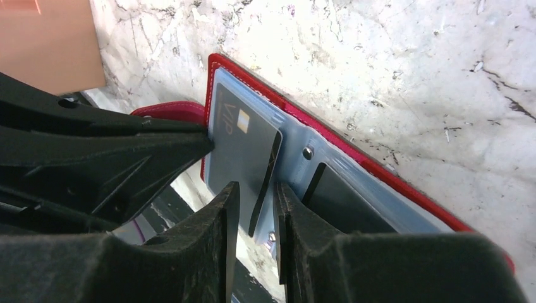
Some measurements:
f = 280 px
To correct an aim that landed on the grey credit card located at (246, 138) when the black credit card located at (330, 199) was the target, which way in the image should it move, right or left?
right
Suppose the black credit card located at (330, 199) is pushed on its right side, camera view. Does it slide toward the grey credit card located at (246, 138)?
yes
